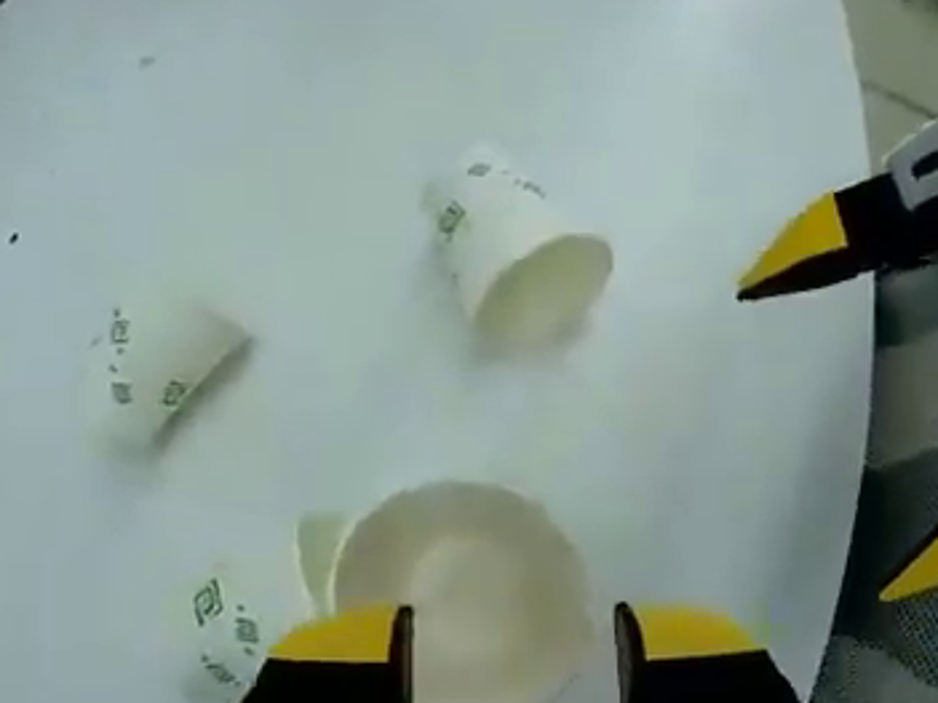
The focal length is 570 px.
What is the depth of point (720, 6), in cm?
42.1
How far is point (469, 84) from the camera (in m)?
0.36
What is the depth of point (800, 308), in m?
0.30
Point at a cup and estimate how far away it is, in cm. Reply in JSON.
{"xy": [530, 271], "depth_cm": 24.1}
